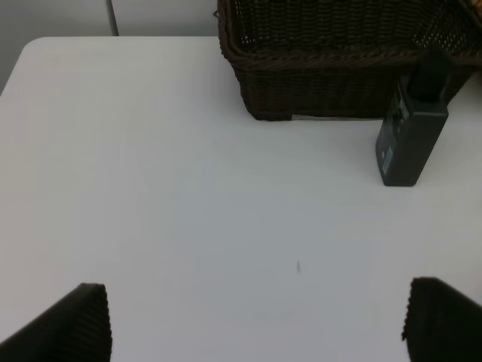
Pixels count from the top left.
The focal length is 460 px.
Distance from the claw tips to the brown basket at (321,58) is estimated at 14.7 in.
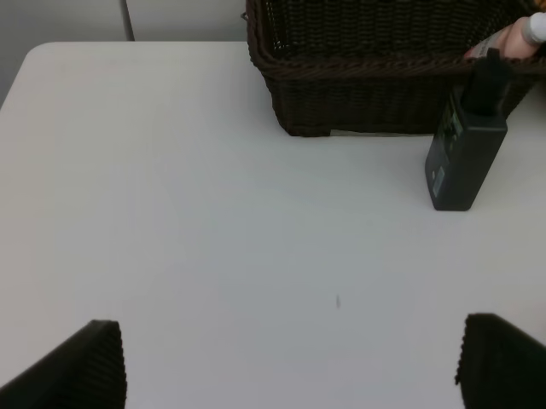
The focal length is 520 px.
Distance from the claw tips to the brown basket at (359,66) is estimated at 14.7 in.
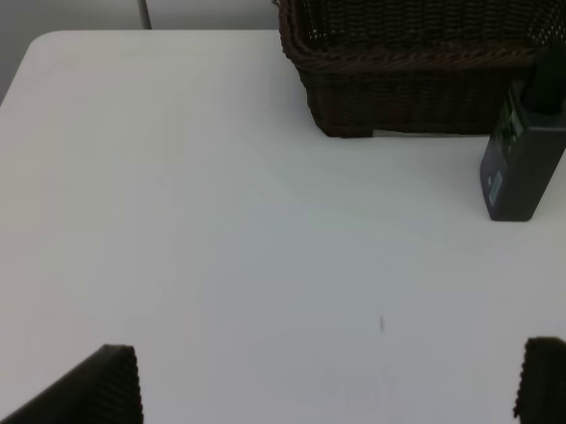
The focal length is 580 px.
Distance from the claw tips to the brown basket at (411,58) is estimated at 14.7 in.
